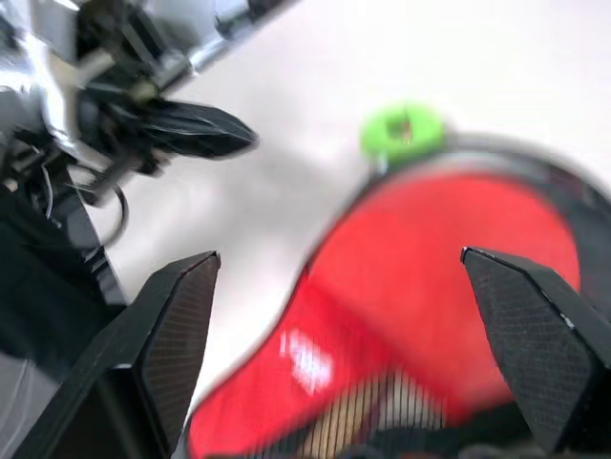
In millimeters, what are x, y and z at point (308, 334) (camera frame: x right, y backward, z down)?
(5, -215, 60)

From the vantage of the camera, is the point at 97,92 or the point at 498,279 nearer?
the point at 498,279

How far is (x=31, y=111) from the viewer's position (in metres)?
0.228

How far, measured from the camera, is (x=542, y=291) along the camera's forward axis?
0.235 ft

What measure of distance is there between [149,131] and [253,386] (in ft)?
0.514

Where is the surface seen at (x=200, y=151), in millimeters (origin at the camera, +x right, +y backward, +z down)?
(-59, -222, -46)

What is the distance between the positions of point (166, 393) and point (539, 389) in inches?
2.73

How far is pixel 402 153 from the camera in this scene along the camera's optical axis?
11.88 inches

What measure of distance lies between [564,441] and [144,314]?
7.8 centimetres

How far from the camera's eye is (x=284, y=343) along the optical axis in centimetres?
21.6

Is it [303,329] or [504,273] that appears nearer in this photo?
[504,273]

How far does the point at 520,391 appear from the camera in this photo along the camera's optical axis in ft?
0.251

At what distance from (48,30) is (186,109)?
0.075m

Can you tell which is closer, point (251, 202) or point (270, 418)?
point (270, 418)

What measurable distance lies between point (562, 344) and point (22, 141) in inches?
11.67

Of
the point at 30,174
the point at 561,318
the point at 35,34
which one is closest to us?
the point at 561,318

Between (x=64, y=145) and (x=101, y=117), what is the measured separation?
3.2cm

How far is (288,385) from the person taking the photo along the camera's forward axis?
20.2 centimetres

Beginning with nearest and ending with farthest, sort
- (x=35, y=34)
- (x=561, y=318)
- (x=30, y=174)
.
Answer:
(x=561, y=318) → (x=35, y=34) → (x=30, y=174)

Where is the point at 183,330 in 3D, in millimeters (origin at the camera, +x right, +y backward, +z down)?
(-23, -75, 20)

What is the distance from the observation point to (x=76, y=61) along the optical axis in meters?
0.203

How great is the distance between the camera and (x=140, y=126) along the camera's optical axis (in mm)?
215

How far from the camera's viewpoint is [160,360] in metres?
0.065
